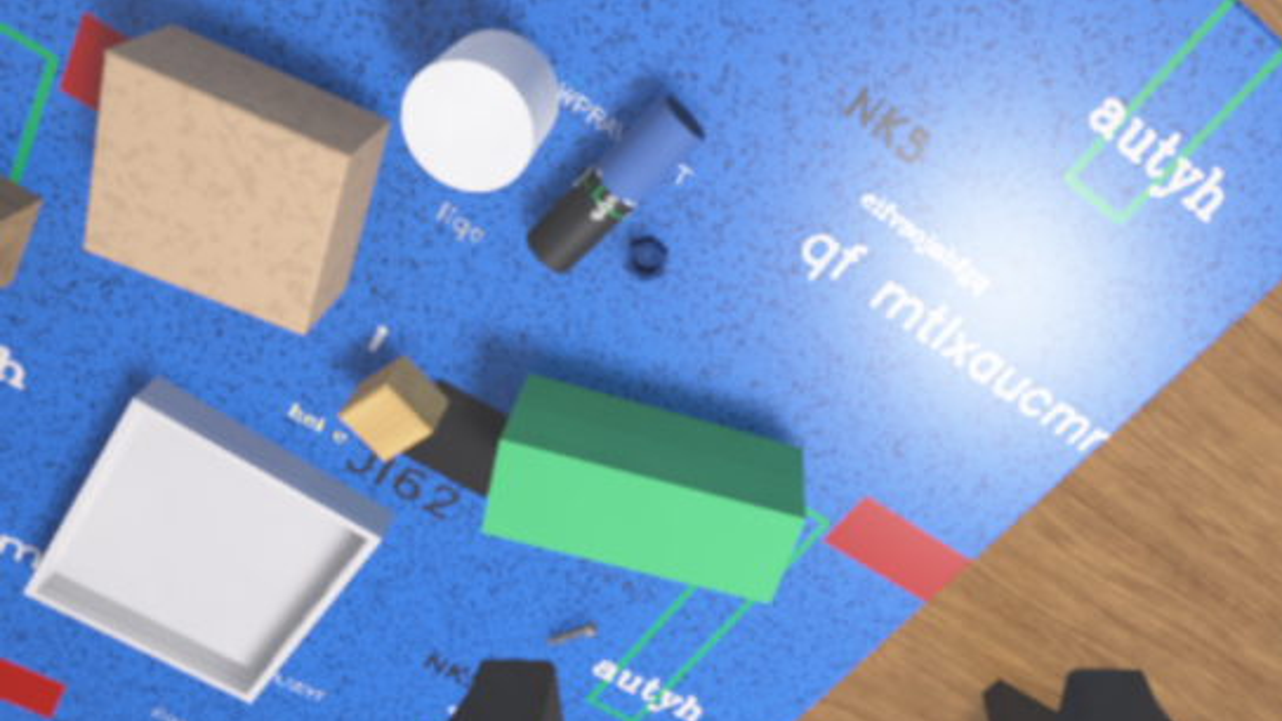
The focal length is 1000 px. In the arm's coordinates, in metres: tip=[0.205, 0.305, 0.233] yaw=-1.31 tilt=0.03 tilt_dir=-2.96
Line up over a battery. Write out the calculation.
Battery: pixel (616, 184)
Spot straight below the gripper: (787, 83)
Gap right in the image ≈ -0.052 m
Gap up in the image ≈ -0.027 m
Image right, in the arm's axes = (cos(yaw), sin(yaw)) = (cos(-1.31), sin(-1.31)) = (0.258, -0.966)
Image up, in the arm's axes = (-sin(yaw), cos(yaw)) = (0.966, 0.258)
Move = gap right × image right + gap up × image up = -0.052 × (0.258, -0.966) + (-0.027) × (0.966, 0.258) = (-0.039, 0.043) m
New position = tip + move = (0.205, 0.305) + (-0.039, 0.043) = (0.166, 0.348) m
Distance to move = √((-0.039)² + 0.043²) = 0.058 m
Lined up to begin with (within 0.02 m)? 0.058 ≥ 0.02, so no
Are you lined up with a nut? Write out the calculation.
Nut: pixel (642, 269)
Spot straight below the gripper: (787, 83)
Gap right in the image ≈ -0.047 m
Gap up in the image ≈ -0.061 m
Image right, in the arm's axes = (cos(yaw), sin(yaw)) = (cos(-1.31), sin(-1.31)) = (0.258, -0.966)
Image up, in the arm's axes = (-sin(yaw), cos(yaw)) = (0.966, 0.258)
Move = gap right × image right + gap up × image up = -0.047 × (0.258, -0.966) + (-0.061) × (0.966, 0.258) = (-0.071, 0.030) m
New position = tip + move = (0.205, 0.305) + (-0.071, 0.030) = (0.134, 0.335) m
Distance to move = √((-0.071)² + 0.030²) = 0.077 m
Lined up (within 0.02 m)? 0.077 ≥ 0.02, so no
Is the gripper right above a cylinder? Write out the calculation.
Cylinder: pixel (481, 109)
Spot straight below the gripper: (787, 83)
Gap right in the image ≈ -0.083 m
Gap up in the image ≈ 0.002 m
Image right, in the arm's axes = (cos(yaw), sin(yaw)) = (cos(-1.31), sin(-1.31)) = (0.258, -0.966)
Image up, in the arm's axes = (-sin(yaw), cos(yaw)) = (0.966, 0.258)
Move = gap right × image right + gap up × image up = -0.083 × (0.258, -0.966) + 0.002 × (0.966, 0.258) = (-0.019, 0.081) m
New position = tip + move = (0.205, 0.305) + (-0.019, 0.081) = (0.186, 0.386) m
Distance to move = √((-0.019)² + 0.081²) = 0.083 m
Lined up (within 0.02 m)? 0.083 ≥ 0.02, so no
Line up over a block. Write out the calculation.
Block: pixel (646, 491)
Spot straight below the gripper: (787, 83)
Gap right in the image ≈ -0.044 m
Gap up in the image ≈ -0.124 m
Image right, in the arm's axes = (cos(yaw), sin(yaw)) = (cos(-1.31), sin(-1.31)) = (0.258, -0.966)
Image up, in the arm's axes = (-sin(yaw), cos(yaw)) = (0.966, 0.258)
Move = gap right × image right + gap up × image up = -0.044 × (0.258, -0.966) + (-0.124) × (0.966, 0.258) = (-0.131, 0.011) m
New position = tip + move = (0.205, 0.305) + (-0.131, 0.011) = (0.074, 0.316) m
Distance to move = √((-0.131)² + 0.011²) = 0.131 m
Lined up to begin with (within 0.02 m)? 0.131 ≥ 0.02, so no
